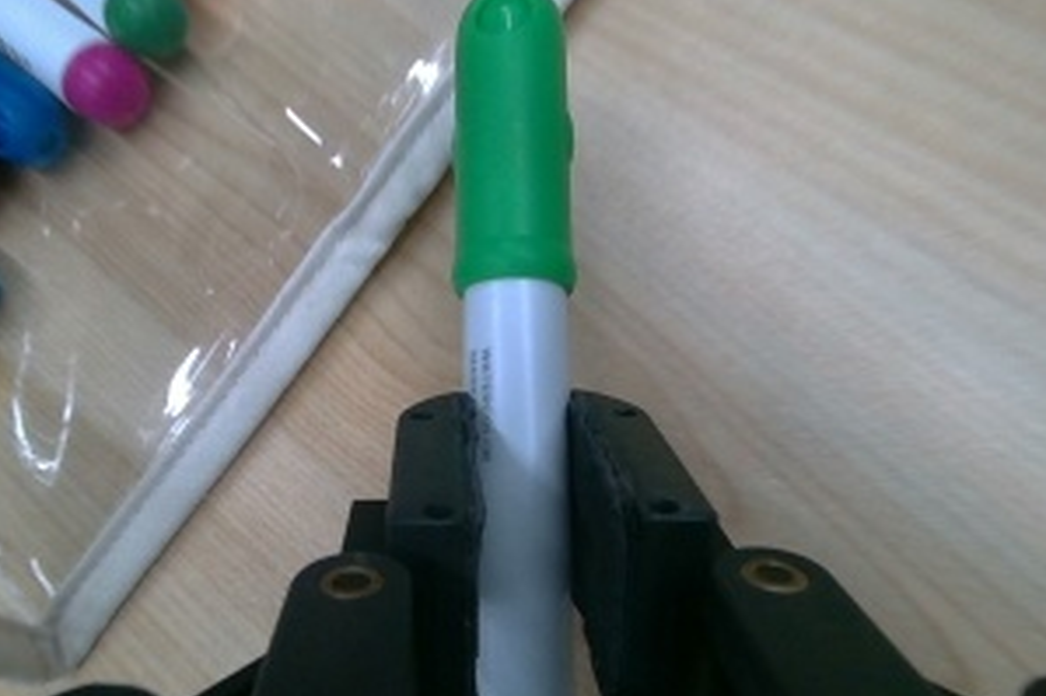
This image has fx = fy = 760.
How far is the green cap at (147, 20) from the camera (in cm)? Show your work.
Physical span ≈ 1.4 cm
Opposite edges: (106, 20), (187, 20)
Span in pixels = 187 − 106 = 81 px
Depth = focal length × physical span ÷ span in pixels = 760 × 1.4 ÷ 81 = 13.1 cm
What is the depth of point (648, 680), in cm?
7.4
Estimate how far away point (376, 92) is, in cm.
14.6
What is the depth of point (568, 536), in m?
0.09
